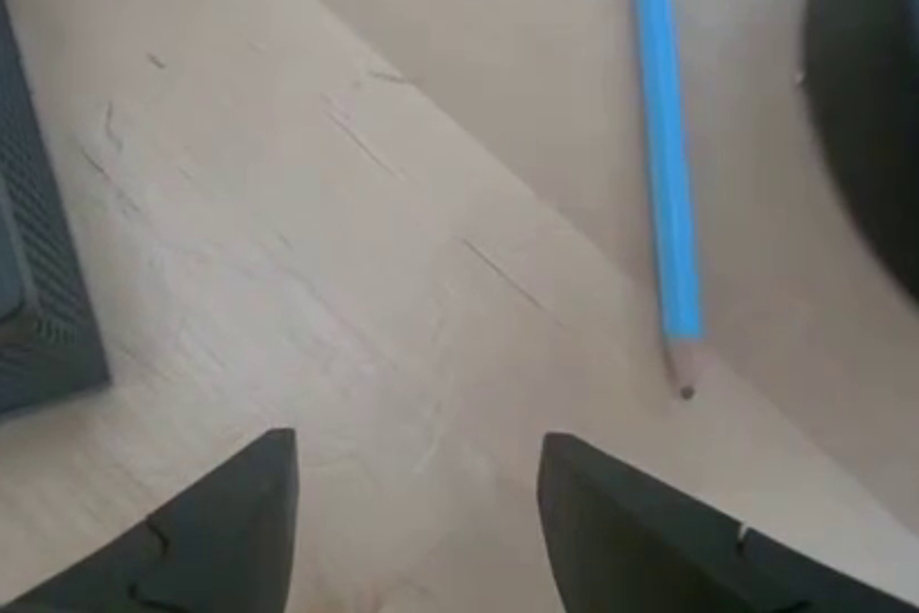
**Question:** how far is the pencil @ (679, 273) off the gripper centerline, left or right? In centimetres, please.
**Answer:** 5.6 cm to the right

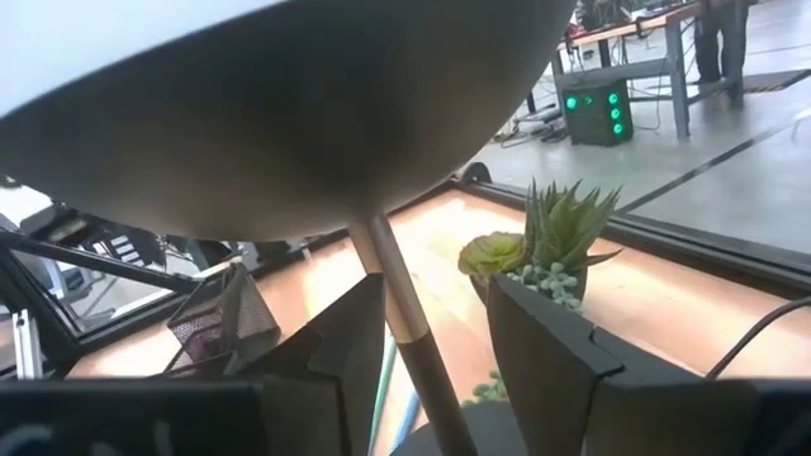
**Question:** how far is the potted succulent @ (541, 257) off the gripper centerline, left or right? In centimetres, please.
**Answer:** 9.8 cm to the right

